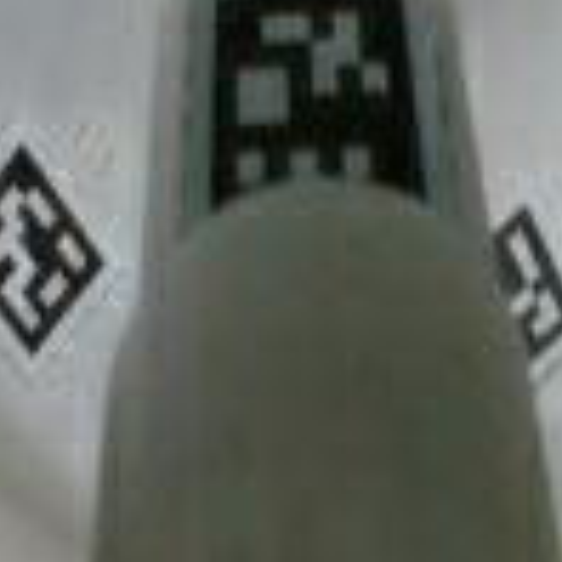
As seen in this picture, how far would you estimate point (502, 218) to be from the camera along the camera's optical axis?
16.4 centimetres

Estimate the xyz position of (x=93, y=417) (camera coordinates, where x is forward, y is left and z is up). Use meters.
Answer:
(0.175, 0.036, -0.015)

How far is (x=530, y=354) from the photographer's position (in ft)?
0.579

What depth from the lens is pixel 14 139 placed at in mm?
152

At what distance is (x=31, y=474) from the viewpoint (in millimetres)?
171

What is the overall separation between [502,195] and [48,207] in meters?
0.081

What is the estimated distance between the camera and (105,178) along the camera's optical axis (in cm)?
15.6

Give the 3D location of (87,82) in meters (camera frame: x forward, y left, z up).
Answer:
(0.149, 0.032, 0.019)

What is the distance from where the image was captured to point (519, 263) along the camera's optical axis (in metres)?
0.168

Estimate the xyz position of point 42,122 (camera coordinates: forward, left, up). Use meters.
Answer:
(0.151, 0.041, 0.015)

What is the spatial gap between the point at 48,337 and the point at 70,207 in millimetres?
18

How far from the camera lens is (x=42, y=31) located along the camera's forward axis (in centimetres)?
14.5

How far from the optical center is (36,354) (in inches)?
6.63

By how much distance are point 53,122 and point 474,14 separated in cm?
7.1

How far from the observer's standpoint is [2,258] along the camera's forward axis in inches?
6.33
